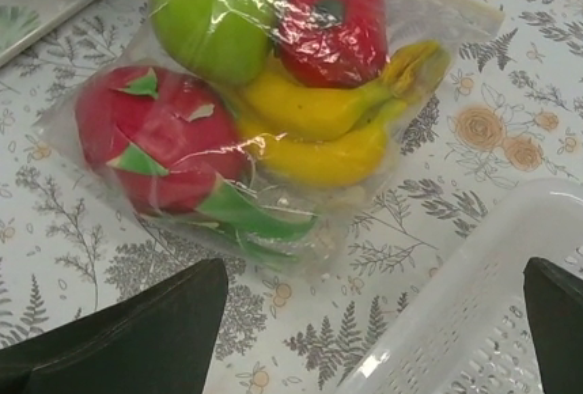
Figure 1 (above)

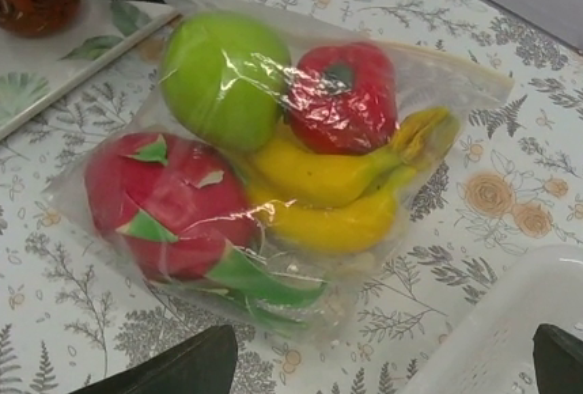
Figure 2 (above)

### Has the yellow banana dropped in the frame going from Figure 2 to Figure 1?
no

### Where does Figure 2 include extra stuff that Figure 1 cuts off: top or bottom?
top

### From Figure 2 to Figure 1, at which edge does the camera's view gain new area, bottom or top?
bottom

